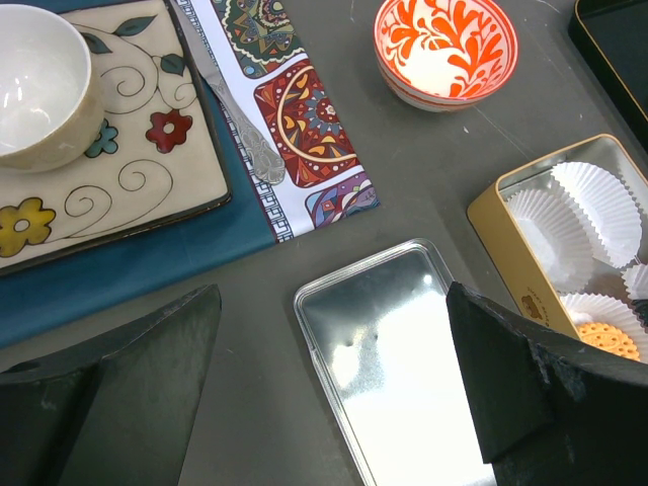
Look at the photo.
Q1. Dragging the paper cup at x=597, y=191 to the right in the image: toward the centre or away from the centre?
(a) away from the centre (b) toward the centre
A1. a

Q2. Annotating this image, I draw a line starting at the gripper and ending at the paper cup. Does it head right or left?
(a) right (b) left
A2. a

